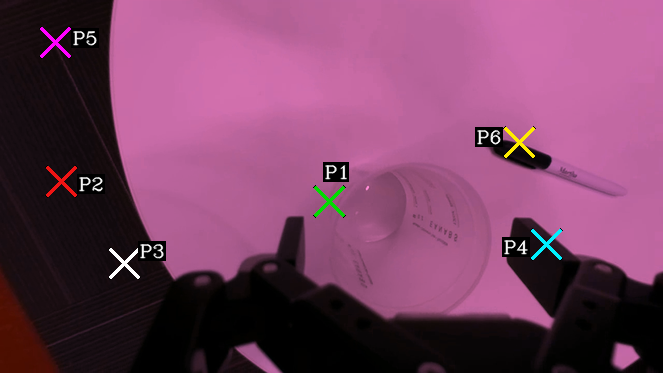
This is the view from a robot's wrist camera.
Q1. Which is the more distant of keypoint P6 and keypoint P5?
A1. Keypoint P5.

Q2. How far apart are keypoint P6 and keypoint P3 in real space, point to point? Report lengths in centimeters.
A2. About 98.8 centimeters.

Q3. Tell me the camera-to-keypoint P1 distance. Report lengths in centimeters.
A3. About 31.3 centimeters.

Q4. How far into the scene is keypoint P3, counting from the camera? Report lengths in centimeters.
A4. About 98.2 centimeters.

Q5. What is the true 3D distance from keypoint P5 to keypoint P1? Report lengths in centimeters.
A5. About 92.2 centimeters.

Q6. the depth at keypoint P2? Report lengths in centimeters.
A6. About 93.0 centimeters.

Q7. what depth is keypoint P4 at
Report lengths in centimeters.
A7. About 13.4 centimeters.

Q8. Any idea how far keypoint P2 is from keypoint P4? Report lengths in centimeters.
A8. About 108.8 centimeters.

